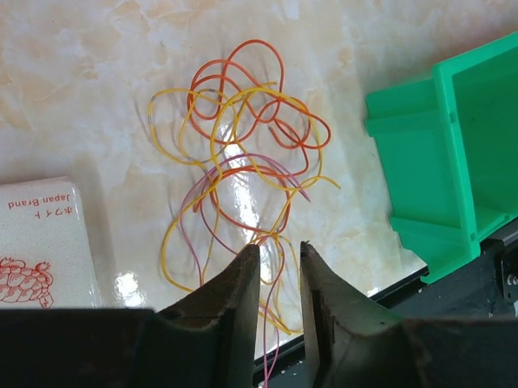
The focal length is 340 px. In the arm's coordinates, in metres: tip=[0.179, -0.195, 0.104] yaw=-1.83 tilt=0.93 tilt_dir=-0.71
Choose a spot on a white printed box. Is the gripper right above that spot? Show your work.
White printed box: pixel (43, 264)
Going straight down, the gripper lands at: (211, 229)
Offset right in the image ~ -0.094 m
Offset up in the image ~ -0.007 m
Image right, in the arm's axes = (cos(yaw), sin(yaw)) = (cos(-1.83), sin(-1.83)) = (-0.256, -0.967)
Image up, in the arm's axes = (-sin(yaw), cos(yaw)) = (0.967, -0.256)
Move = offset right * image right + offset up * image up = -0.094 * (-0.256, -0.967) + (-0.007) * (0.967, -0.256) = (0.017, 0.093) m
Target = tip + move = (0.179, -0.195) + (0.017, 0.093) = (0.196, -0.102) m
Distance to move = sqrt(0.017**2 + 0.093**2) = 0.095 m
Lined up (within 0.02 m)? 0.095 >= 0.02, so no
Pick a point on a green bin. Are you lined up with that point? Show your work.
Green bin: pixel (458, 130)
Going straight down, the gripper lands at: (211, 229)
Offset right in the image ~ 0.141 m
Offset up in the image ~ 0.065 m
Image right, in the arm's axes = (cos(yaw), sin(yaw)) = (cos(-1.83), sin(-1.83)) = (-0.256, -0.967)
Image up, in the arm's axes = (-sin(yaw), cos(yaw)) = (0.967, -0.256)
Move = offset right * image right + offset up * image up = 0.141 * (-0.256, -0.967) + 0.065 * (0.967, -0.256) = (0.027, -0.153) m
Target = tip + move = (0.179, -0.195) + (0.027, -0.153) = (0.206, -0.348) m
Distance to move = sqrt(0.027**2 + (-0.153)**2) = 0.155 m
Lined up (within 0.02 m)? 0.155 >= 0.02, so no
